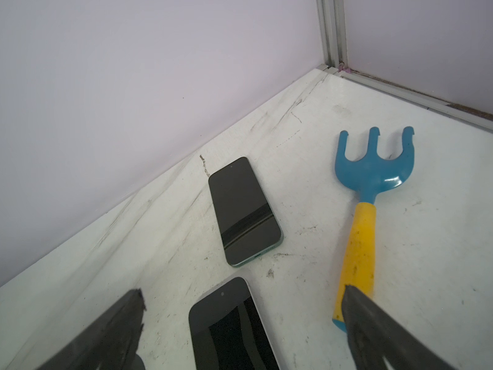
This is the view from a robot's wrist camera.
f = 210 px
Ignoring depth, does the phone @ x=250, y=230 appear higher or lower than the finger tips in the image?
Higher
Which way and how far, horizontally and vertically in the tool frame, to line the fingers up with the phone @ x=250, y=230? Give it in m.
Right: 0.011 metres / down: 0.072 metres
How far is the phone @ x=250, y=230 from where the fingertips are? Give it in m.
Approximately 0.153 metres
